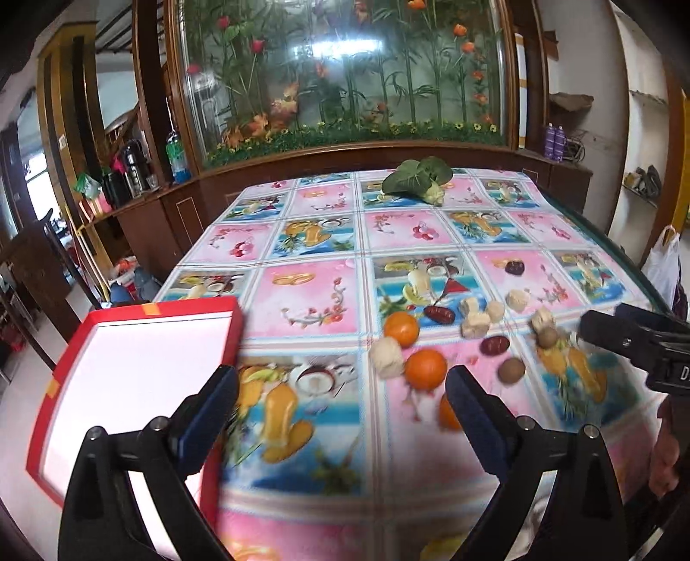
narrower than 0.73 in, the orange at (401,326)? no
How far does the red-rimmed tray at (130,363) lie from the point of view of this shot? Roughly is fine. 9 in
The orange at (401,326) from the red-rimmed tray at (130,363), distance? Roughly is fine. 12 in
